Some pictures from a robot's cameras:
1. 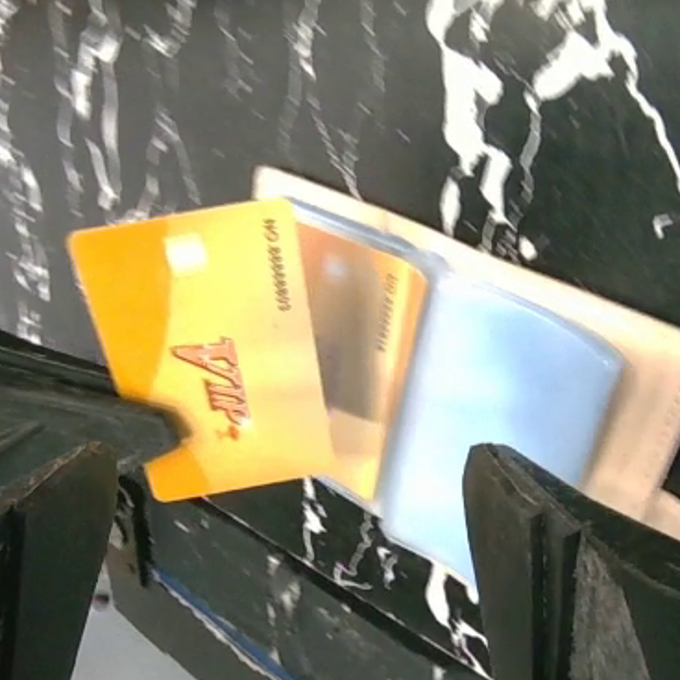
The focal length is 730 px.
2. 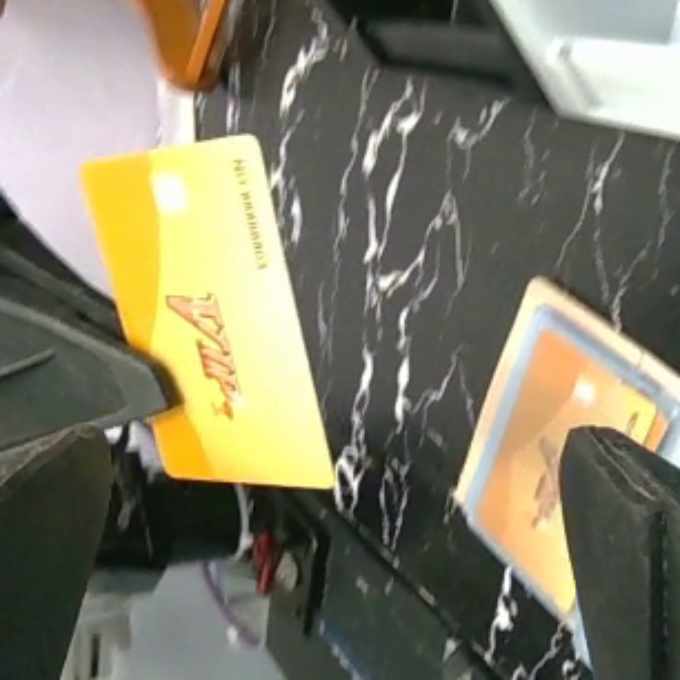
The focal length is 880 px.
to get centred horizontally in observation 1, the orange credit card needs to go right.
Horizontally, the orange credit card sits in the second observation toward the left.
